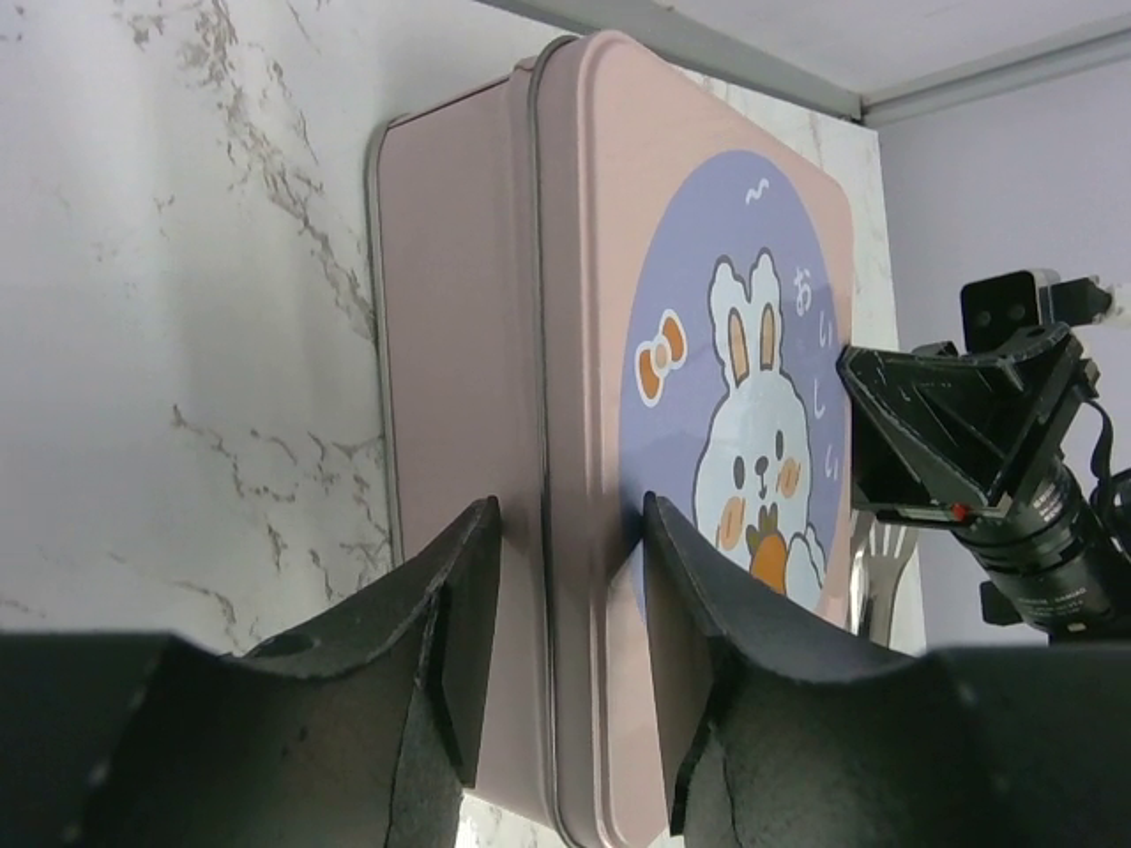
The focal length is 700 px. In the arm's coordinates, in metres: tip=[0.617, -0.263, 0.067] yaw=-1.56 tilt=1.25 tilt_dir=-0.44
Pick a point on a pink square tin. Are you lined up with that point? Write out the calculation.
Pink square tin: at (614, 265)
Going straight down, the gripper lands at: (567, 513)
Offset right in the image ≈ -0.006 m, ignoring height (the point only appears right of the landing spot because of the viewpoint)
Offset up in the image ≈ 0.049 m
Image right, in the arm's axes = (cos(yaw), sin(yaw)) = (cos(-1.56), sin(-1.56)) = (0.011, -1.000)
Image up, in the arm's axes = (-sin(yaw), cos(yaw)) = (1.000, 0.011)
Move = offset right × image right + offset up × image up = -0.006 × (0.011, -1.000) + 0.049 × (1.000, 0.011) = (0.049, 0.007) m
Goal = tip + move = (0.617, -0.263) + (0.049, 0.007) = (0.666, -0.256) m
Length of the move = √(0.049² + 0.007²) = 0.049 m
Lined up (within 0.02 m)? 0.049 ≥ 0.02, so no
